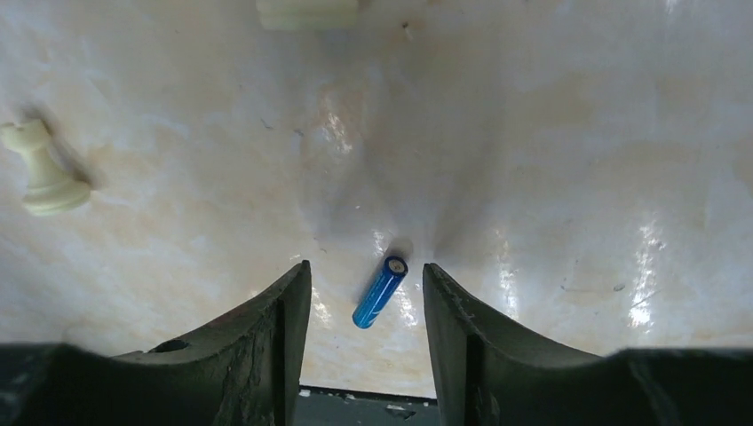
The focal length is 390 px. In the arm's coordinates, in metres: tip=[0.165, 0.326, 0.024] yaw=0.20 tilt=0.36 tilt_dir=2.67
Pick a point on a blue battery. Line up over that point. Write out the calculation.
Blue battery: pixel (393, 272)
Where the gripper would land: (374, 249)
Offset right in the picture ≈ 0.010 m
Offset up in the picture ≈ -0.008 m
Picture right, in the arm's axes = (cos(yaw), sin(yaw)) = (cos(0.20), sin(0.20)) = (0.980, 0.199)
Picture up, in the arm's axes = (-sin(yaw), cos(yaw)) = (-0.199, 0.980)
Move = offset right × picture right + offset up × picture up = 0.010 × (0.980, 0.199) + (-0.008) × (-0.199, 0.980) = (0.011, -0.006) m
Goal = tip + move = (0.165, 0.326) + (0.011, -0.006) = (0.176, 0.320) m
Distance to move = √(0.011² + (-0.006)²) = 0.013 m
Lined up already (within 0.02 m)? 0.013 < 0.02, so yes
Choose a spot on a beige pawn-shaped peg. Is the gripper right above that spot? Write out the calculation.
Beige pawn-shaped peg: pixel (56, 194)
Where the gripper would land: (374, 249)
Offset right in the picture ≈ -0.136 m
Offset up in the picture ≈ 0.013 m
Picture right, in the arm's axes = (cos(yaw), sin(yaw)) = (cos(0.20), sin(0.20)) = (0.980, 0.199)
Picture up, in the arm's axes = (-sin(yaw), cos(yaw)) = (-0.199, 0.980)
Move = offset right × picture right + offset up × picture up = -0.136 × (0.980, 0.199) + 0.013 × (-0.199, 0.980) = (-0.136, -0.014) m
Goal = tip + move = (0.165, 0.326) + (-0.136, -0.014) = (0.029, 0.312) m
Distance to move = √((-0.136)² + (-0.014)²) = 0.137 m
Lined up (within 0.02 m)? 0.137 ≥ 0.02, so no
